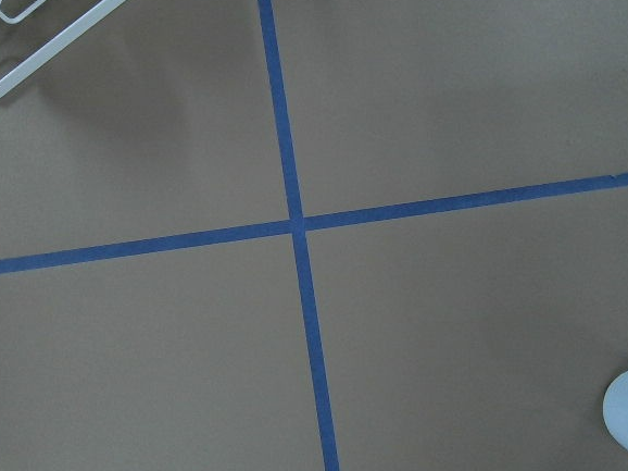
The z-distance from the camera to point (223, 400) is 354 millimetres.
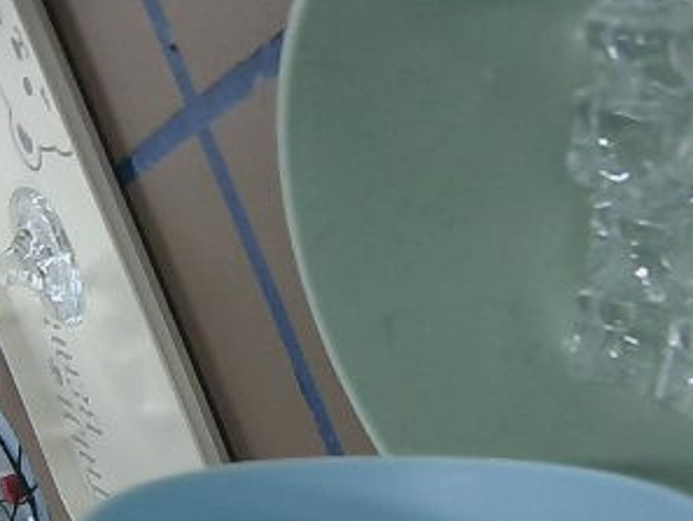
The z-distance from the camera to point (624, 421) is 213 millimetres.
